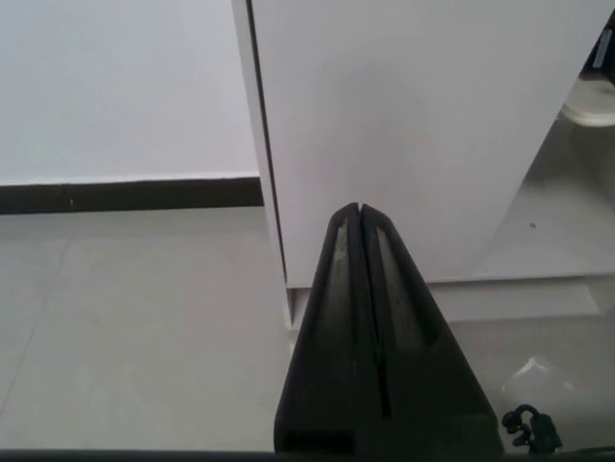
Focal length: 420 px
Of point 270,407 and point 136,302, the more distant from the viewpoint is point 136,302.
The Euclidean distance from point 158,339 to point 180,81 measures 0.305 metres.
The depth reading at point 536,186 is 0.482 metres.
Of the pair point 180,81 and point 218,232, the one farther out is point 218,232.
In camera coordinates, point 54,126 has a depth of 0.519 metres.
